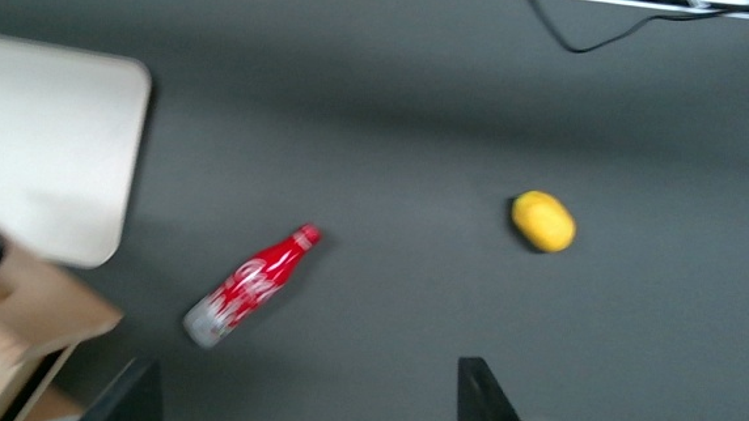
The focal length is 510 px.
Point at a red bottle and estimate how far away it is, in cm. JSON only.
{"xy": [250, 288], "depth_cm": 60.3}
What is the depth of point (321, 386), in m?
0.64
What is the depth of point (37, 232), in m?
0.66
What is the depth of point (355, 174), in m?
0.66
